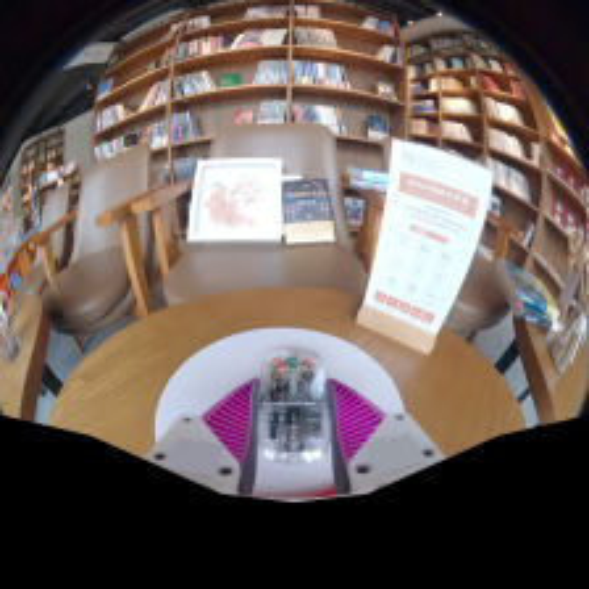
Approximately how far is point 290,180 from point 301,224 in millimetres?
165

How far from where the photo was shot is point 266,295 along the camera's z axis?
0.326 meters

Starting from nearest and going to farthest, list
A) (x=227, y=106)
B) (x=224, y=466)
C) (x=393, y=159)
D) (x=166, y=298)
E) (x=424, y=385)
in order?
(x=224, y=466), (x=393, y=159), (x=424, y=385), (x=166, y=298), (x=227, y=106)

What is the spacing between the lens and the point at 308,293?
33.4 centimetres

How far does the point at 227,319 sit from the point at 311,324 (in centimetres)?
10.7

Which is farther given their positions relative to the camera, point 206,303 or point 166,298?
point 166,298

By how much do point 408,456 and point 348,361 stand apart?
0.172 meters

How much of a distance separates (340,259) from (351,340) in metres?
0.394

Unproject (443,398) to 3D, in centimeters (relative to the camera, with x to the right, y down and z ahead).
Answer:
(16.1, 11.4, 19.1)

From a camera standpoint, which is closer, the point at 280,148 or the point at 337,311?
the point at 337,311

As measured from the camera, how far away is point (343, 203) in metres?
0.735

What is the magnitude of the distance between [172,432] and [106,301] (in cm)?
61.6

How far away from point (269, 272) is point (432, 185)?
434 millimetres

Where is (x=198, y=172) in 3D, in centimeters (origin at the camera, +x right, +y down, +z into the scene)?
(-31.7, -40.0, 63.5)

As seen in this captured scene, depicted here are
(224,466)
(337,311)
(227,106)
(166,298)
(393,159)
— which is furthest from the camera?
(227,106)

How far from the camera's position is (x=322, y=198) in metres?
0.693

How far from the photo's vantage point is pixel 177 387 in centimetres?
19.7

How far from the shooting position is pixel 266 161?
65.9cm

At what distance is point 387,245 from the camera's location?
0.231 m

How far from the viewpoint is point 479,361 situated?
8.80 inches

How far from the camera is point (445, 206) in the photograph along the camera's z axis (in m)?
0.170

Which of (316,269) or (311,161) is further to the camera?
(311,161)

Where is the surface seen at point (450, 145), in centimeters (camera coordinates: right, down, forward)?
(197.3, -186.3, 189.2)
